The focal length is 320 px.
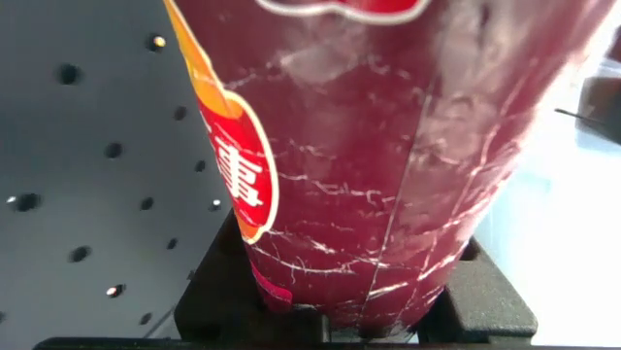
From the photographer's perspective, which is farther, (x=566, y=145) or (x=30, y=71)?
(x=566, y=145)

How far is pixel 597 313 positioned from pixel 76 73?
28.6cm

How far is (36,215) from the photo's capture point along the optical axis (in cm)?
7.9

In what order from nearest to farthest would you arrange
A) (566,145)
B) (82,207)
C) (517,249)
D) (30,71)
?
1. (30,71)
2. (82,207)
3. (517,249)
4. (566,145)

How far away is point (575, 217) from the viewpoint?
253mm

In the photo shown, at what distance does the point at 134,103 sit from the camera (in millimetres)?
89

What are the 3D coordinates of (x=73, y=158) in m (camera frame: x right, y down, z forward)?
(-0.061, -0.005, 0.081)

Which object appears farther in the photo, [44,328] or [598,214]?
[598,214]

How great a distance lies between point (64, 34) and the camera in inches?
2.73

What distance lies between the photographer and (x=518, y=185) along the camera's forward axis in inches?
11.02

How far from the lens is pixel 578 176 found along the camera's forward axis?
11.42 inches

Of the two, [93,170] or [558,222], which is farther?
[558,222]

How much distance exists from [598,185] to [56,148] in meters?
0.381

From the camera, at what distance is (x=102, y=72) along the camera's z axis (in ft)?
0.258

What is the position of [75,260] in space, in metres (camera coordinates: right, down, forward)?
(-0.069, 0.024, 0.093)

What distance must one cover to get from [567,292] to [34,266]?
10.89 inches

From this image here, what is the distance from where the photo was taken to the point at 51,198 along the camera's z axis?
0.081 m

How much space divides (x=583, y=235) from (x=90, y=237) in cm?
31.2

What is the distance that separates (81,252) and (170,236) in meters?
0.031

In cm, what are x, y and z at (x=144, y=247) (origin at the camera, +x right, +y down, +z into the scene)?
(-5.9, 2.5, 11.3)

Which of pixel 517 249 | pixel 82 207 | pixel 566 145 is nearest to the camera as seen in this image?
pixel 82 207

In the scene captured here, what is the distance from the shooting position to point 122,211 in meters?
0.100

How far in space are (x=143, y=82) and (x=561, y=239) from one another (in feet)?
0.946
